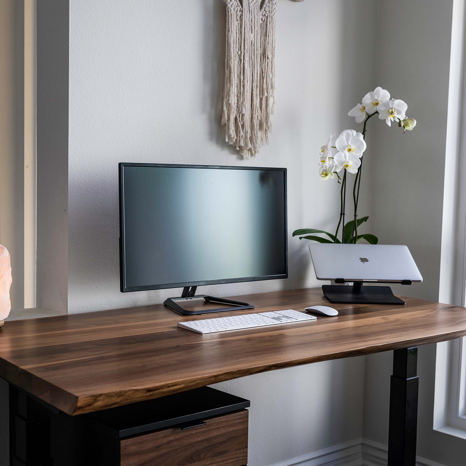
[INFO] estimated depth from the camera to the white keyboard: 2.27 metres
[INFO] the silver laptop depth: 2.69 metres
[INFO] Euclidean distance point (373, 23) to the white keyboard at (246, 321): 1.44 metres
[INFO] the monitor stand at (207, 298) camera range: 2.55 metres
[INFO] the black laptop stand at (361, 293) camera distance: 2.72 metres
